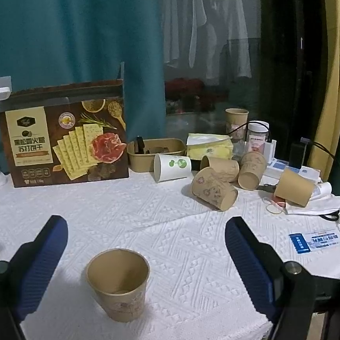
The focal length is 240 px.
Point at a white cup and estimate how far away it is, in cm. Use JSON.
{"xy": [173, 167], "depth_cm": 58.3}
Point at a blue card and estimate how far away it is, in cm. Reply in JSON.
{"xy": [315, 239], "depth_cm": 34.2}
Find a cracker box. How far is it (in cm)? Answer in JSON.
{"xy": [67, 138], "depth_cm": 57.3}
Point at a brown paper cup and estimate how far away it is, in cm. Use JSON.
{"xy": [119, 283], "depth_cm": 28.5}
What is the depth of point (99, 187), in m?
0.594
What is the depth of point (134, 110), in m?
0.686
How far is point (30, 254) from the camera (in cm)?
7.7
